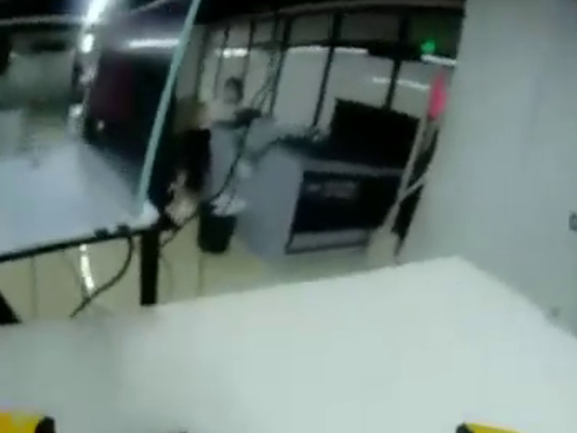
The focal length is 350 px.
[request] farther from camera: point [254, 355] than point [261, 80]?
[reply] No
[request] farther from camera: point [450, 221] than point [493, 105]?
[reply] Yes
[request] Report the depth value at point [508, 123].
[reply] Relative to the camera, point [508, 123] sits at a depth of 2.05 m.
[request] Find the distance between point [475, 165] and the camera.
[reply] In camera coordinates, point [475, 165] has a depth of 2.26 m.
